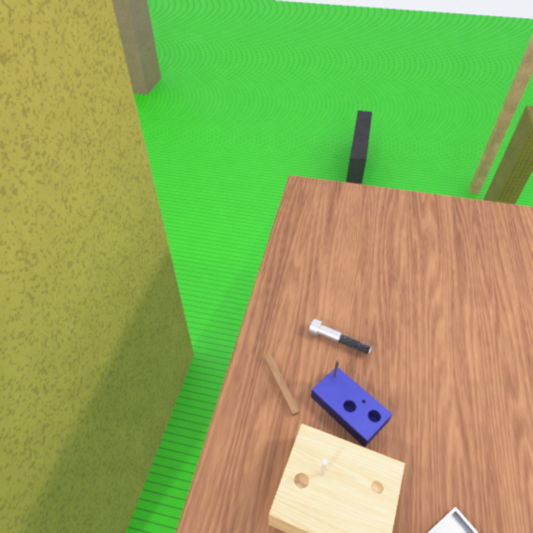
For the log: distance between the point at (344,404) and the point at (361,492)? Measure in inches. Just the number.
5

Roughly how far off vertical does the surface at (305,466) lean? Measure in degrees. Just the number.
90

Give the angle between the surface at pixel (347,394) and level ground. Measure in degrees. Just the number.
0

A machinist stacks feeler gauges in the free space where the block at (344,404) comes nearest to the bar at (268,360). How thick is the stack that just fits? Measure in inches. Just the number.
1

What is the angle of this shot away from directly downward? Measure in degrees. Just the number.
42

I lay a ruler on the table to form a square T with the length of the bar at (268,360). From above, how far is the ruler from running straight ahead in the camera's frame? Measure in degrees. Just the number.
66

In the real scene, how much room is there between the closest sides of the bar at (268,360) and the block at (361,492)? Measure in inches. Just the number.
1

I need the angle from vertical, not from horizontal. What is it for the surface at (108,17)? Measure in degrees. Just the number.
0

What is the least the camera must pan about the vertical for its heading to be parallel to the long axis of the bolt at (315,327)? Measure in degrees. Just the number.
62

